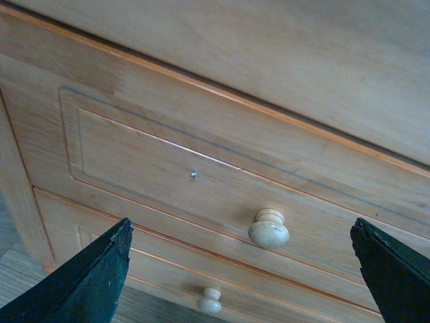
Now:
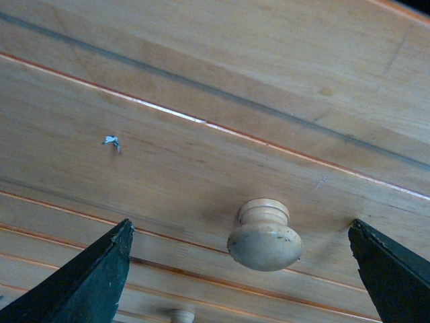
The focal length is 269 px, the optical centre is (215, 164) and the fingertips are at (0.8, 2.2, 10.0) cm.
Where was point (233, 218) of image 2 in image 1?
[252, 219]
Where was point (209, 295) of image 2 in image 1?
[233, 275]
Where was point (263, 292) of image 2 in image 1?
[270, 274]
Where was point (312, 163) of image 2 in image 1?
[294, 191]
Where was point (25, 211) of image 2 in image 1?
[129, 208]
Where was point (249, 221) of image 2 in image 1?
[260, 220]
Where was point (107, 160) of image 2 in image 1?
[187, 183]
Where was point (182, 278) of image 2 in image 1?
[216, 261]
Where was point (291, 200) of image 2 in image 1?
[285, 211]
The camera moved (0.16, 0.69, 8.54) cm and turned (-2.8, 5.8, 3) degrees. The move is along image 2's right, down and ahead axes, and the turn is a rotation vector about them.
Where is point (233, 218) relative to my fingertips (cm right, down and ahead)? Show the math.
In image 1: (252, 219)
Lens distortion: small
Without the rotation = (252, 219) rotated by (2.8, -5.8, -3) degrees = (227, 204)
Shift in y = 204 - 218 = -14 px
Pixels from centre = 204 - 164 = 40 px
Depth = (focal length * move down - pixels from centre * move ahead) / shift = (269 * 0.69 - 40 * 8.54) / (-14) = (185.61 - 341.6) / (-14) = -155.99 / (-14) = 11.1 cm
Right of the camera = (x - centre x) * depth / focal length = (233 - 215) * 11.1 / 269 = 0.7 cm
Down from the camera = (y - centre y) * depth / focal length = (218 - 164) * 11.1 / 269 = 2.2 cm
From the fingertips = (right, down, depth) - fingertips = (0.7, 2.2, 11.1) - (0.8, 2.2, 10.0) = (-0.1, 0.0, 1.1) cm
Would closing now pinch that exact spot? maybe
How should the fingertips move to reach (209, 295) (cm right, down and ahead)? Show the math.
In image 1: (233, 275)
Lens distortion: small
Without the rotation = (233, 275) rotated by (2.8, -5.8, -3) degrees = (211, 259)
Shift in y = 259 - 295 = -36 px
Pixels from centre = 259 - 164 = 95 px
Depth = (focal length * move down - pixels from centre * move ahead) / shift = (269 * 0.69 - 95 * 8.54) / (-36) = (185.61 - 811.3) / (-36) = -625.69 / (-36) = 17.4 cm
Right of the camera = (x - centre x) * depth / focal length = (209 - 215) * 17.4 / 269 = -0.4 cm
Down from the camera = (y - centre y) * depth / focal length = (295 - 164) * 17.4 / 269 = 8.5 cm
From the fingertips = (right, down, depth) - fingertips = (-0.4, 8.5, 17.4) - (0.8, 2.2, 10.0) = (-1.2, 6.3, 7.4) cm
Would closing now pinch that exact spot? no
